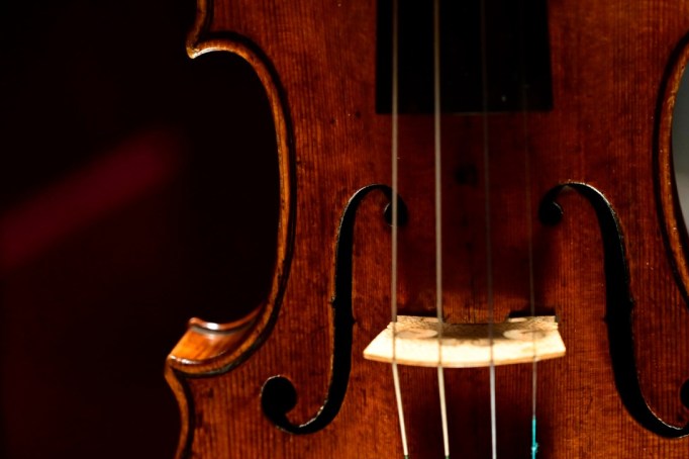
Give me the depth of the violin bridge @ 466,342.
A) 8 centimetres B) 14 centimetres C) 24 centimetres
C) 24 centimetres
The violin bridge @ 466,342: how long?
A) 3 centimetres B) 7 centimetres C) 4 centimetres D) 2 centimetres
C) 4 centimetres
